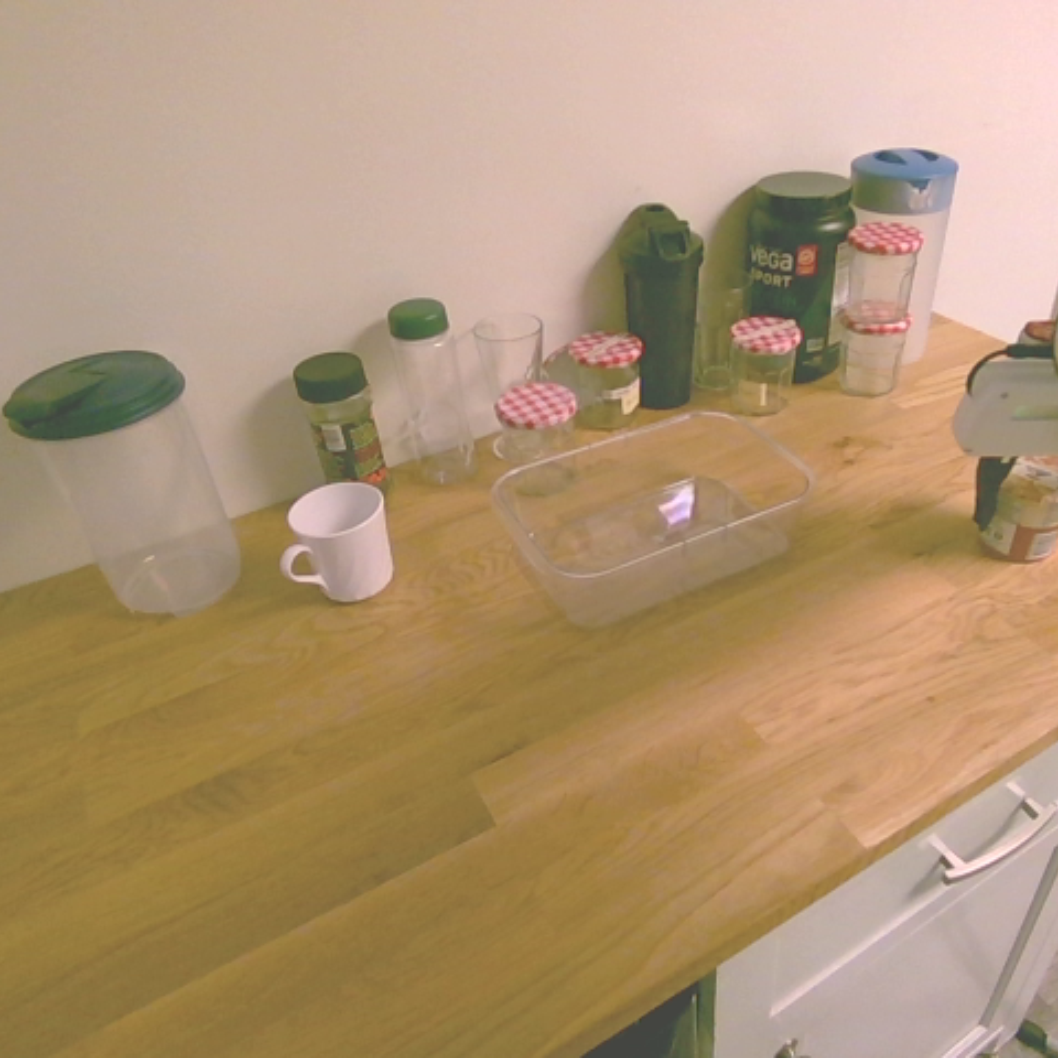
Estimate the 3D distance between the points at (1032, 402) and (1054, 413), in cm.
2.3
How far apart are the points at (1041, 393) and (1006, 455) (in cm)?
6.8
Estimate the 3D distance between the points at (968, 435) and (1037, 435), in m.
0.053
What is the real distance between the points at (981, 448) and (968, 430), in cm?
2.3
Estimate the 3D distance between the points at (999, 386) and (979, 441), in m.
0.053
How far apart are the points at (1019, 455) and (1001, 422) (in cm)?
5.0
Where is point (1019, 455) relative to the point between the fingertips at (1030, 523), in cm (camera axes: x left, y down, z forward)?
4.5, -5.4, -7.5
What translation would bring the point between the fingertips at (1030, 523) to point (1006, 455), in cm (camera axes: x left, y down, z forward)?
5.5, -5.4, -7.5
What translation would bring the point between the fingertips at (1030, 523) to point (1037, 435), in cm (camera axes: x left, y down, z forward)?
4.3, -6.8, -9.9
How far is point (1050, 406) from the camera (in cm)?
65.9
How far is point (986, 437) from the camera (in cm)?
67.8
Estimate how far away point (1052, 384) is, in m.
0.642
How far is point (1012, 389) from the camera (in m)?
0.644
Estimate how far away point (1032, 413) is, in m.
0.664
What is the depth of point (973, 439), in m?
0.680
